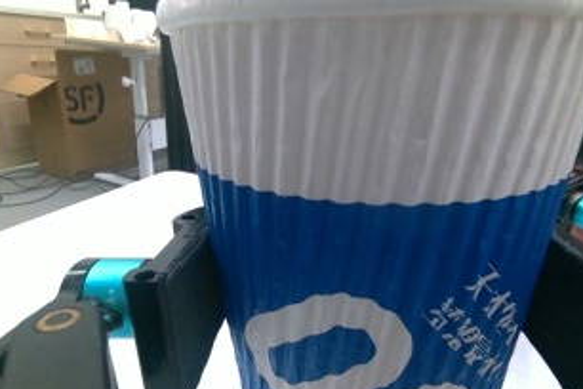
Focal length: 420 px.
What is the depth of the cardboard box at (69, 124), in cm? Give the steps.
True size ≈ 63.5 cm
Endpoints: (61, 50), (76, 177)
Apparent size = √((76 − 61)² + (177 − 50)²) = 128 px
Distance = focal length × true size ÷ apparent size = 420 × 63.5 ÷ 128 = 208.4 cm
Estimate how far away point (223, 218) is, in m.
0.072
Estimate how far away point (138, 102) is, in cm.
199.3
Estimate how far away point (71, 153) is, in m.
2.172
